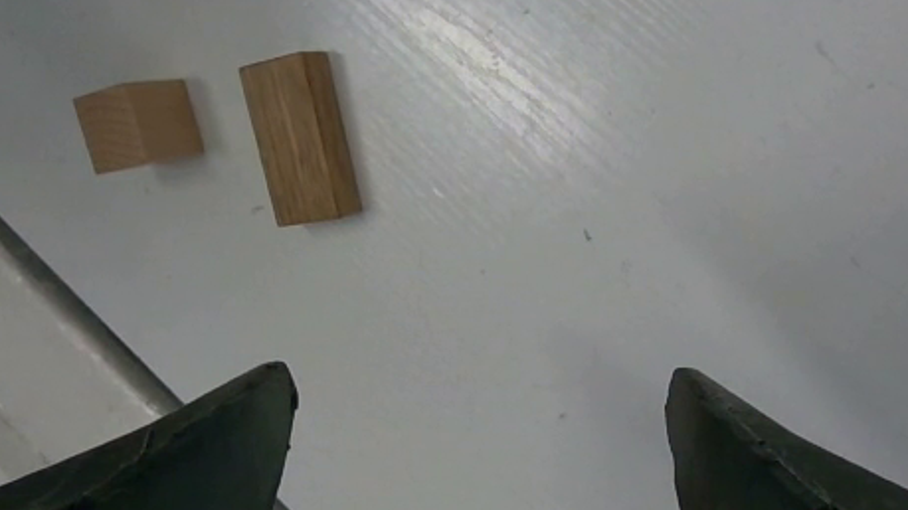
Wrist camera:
Shifting my gaze from the oblong block near x=299, y=135 to the loose cube near x=135, y=127 in this shot, do my eyes move left or right?

Left

If this photo were rotated 180 degrees, which side would the loose cube near x=135, y=127 be on, right or left?

Right

